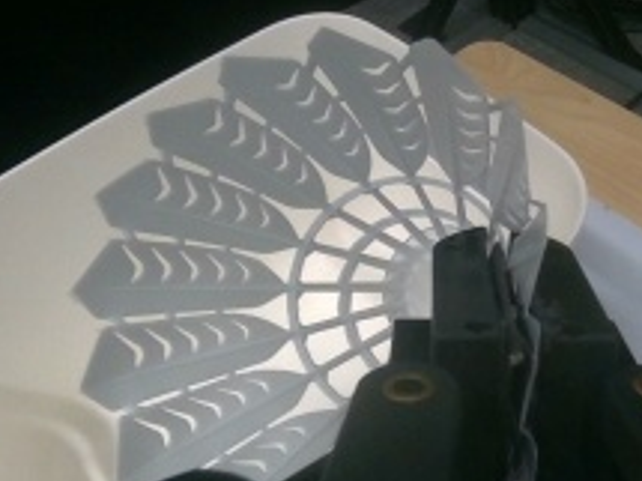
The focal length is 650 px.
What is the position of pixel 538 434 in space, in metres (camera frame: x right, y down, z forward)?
(0.027, 0.024, 0.076)

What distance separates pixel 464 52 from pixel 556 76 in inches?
3.21

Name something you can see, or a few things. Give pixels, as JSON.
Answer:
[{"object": "white plastic shuttlecock", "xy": [294, 282]}]

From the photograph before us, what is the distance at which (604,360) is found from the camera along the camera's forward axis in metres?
0.07

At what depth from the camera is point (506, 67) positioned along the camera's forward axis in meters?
0.51

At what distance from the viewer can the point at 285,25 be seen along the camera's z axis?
1.009ft

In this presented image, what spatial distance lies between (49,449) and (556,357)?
1.118 feet

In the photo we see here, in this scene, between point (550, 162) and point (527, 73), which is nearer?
point (550, 162)

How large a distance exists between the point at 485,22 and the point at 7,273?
1.41m

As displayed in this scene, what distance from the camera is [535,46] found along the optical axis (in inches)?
56.02

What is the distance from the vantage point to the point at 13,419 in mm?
347

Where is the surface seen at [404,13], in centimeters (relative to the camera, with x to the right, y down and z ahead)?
(19.7, -53.0, 150.9)

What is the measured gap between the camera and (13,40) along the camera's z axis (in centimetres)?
114.1

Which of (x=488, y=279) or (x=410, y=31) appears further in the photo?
(x=410, y=31)

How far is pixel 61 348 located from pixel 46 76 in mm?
978

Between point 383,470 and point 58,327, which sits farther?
point 58,327

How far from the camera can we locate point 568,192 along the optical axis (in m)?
0.22

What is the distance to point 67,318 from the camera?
0.34 meters
